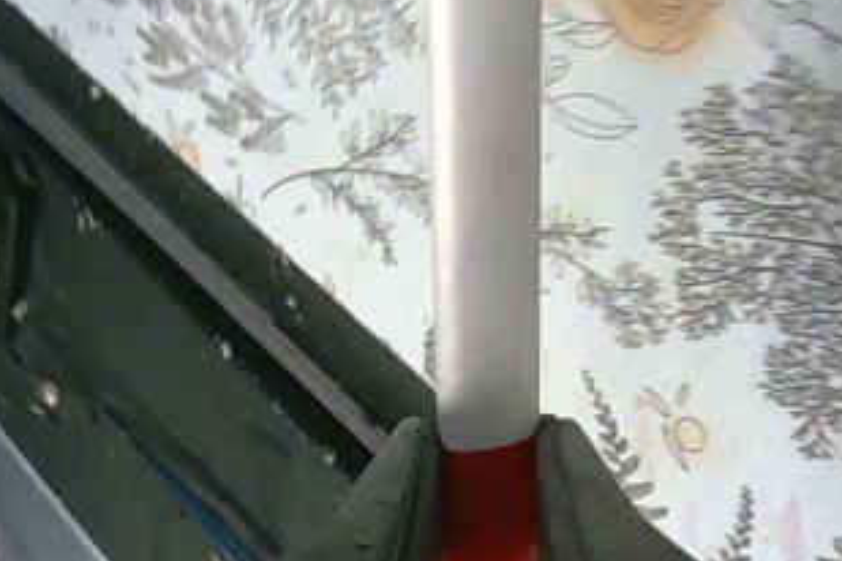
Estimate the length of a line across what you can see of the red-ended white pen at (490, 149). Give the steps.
Real size ≈ 1.2 cm
Opposite edges: (434, 149), (540, 149)
Size in the image = 540 - 434 = 106 px
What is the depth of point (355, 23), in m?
0.281
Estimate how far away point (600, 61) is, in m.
0.237
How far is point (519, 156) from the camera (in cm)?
12.9
